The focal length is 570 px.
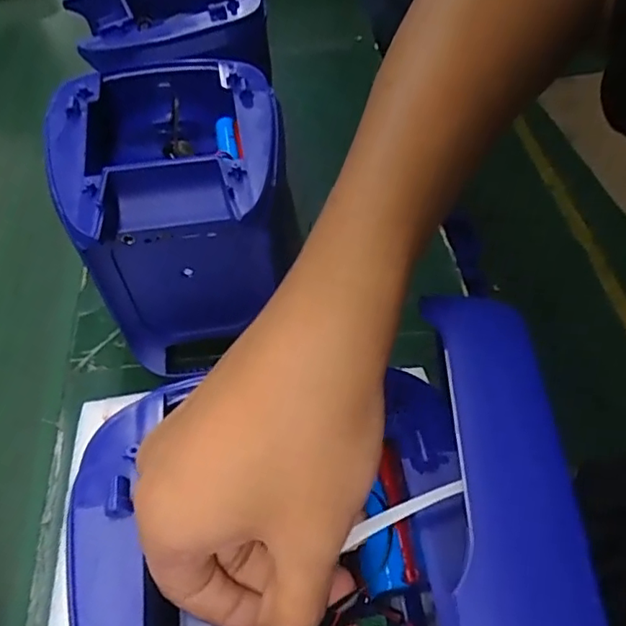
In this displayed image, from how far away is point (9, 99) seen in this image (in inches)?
35.50

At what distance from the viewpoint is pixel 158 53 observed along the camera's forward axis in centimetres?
50.9

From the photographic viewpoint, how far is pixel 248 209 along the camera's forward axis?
1.212 ft

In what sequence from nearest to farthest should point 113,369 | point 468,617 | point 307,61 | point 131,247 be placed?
point 468,617 < point 131,247 < point 113,369 < point 307,61

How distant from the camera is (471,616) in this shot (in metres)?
0.168

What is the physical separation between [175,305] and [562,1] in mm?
340

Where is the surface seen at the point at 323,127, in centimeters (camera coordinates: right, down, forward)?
(1.6, -27.0, 82.2)

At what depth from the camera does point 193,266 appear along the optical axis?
17.24 inches

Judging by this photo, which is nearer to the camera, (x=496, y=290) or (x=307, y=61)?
(x=307, y=61)

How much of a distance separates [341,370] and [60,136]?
0.319m

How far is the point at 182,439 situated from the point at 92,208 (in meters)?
0.228

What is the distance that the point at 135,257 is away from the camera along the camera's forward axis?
416 millimetres

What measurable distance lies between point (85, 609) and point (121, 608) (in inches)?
0.52

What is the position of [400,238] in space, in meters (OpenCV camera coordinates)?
(0.031, -0.026, 0.201)

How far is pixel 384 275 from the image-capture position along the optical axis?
0.201 m

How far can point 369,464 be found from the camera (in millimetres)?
197

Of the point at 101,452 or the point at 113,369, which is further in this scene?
the point at 113,369

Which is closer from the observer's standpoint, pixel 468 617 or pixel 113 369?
pixel 468 617

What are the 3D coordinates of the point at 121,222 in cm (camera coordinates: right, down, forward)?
(-13.2, -6.3, 39.1)

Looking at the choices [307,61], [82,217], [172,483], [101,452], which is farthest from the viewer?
[307,61]

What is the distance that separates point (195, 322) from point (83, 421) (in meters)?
0.121

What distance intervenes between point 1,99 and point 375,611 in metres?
0.950

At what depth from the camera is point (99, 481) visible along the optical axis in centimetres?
23.3
